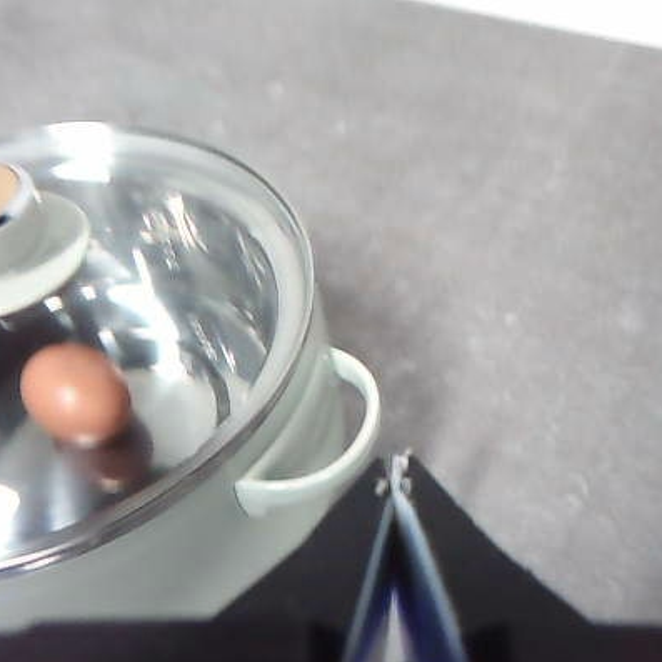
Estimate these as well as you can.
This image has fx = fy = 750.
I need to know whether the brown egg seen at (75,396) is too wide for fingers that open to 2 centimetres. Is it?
Yes.
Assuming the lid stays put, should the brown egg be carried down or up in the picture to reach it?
up
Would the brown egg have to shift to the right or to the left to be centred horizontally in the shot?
right
